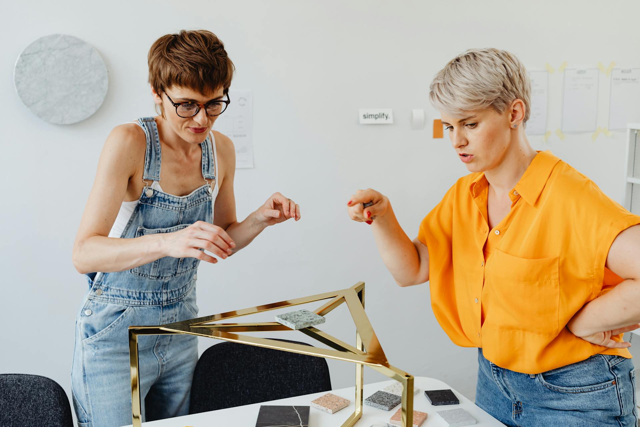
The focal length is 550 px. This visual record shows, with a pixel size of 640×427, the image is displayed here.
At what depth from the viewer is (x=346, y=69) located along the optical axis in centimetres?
282

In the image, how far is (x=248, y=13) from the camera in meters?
2.60

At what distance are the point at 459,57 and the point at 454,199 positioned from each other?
42 cm

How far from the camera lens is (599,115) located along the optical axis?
3354mm

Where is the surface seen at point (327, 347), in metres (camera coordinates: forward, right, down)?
(2.85, 0.04, 0.70)

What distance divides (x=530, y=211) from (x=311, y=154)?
1.57 m

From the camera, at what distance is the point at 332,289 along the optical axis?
2.97 meters

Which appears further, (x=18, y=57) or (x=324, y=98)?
(x=324, y=98)

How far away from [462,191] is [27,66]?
183cm

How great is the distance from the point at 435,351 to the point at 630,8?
2.39 meters

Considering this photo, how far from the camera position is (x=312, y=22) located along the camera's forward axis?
2729mm

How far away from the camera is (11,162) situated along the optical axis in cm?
232

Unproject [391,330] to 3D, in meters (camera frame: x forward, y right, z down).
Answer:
(3.13, 0.41, 0.67)

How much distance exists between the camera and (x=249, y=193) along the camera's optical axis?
8.93ft

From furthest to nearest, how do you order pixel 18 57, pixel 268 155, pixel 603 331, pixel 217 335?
1. pixel 268 155
2. pixel 18 57
3. pixel 603 331
4. pixel 217 335

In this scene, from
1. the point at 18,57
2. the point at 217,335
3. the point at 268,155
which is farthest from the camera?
the point at 268,155

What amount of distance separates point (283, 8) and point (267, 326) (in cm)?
194

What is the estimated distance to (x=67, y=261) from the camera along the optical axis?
8.10 feet

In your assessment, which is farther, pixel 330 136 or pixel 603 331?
pixel 330 136

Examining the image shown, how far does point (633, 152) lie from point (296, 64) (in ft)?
6.08

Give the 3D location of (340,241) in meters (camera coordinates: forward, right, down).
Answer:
(2.95, 0.11, 0.15)

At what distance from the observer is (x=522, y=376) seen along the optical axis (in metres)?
1.42

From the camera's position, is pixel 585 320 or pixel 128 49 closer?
pixel 585 320
